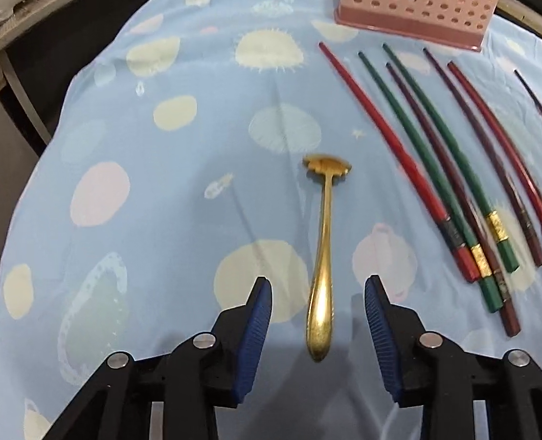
> Need depth of the point at column 289, row 272 from the camera. Use centimetres.
14.5
> The point at column 294, row 419 or the point at column 403, row 230, which one's closer?
point at column 294, row 419
> Quick one: the point at column 340, row 75 or the point at column 110, row 287, which is farther out from the camera?
point at column 340, row 75
> Which is at less depth: the point at column 412, row 155 or the point at column 229, row 57?
point at column 412, row 155
